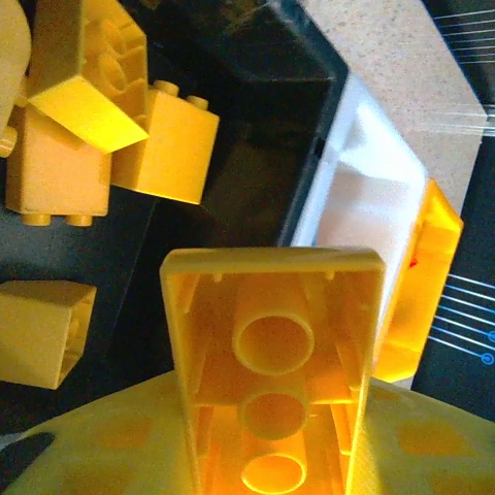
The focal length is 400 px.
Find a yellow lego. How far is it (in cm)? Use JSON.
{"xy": [35, 320], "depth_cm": 13.8}
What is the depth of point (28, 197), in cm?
13.3
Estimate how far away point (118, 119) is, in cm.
12.6
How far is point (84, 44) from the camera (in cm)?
11.4
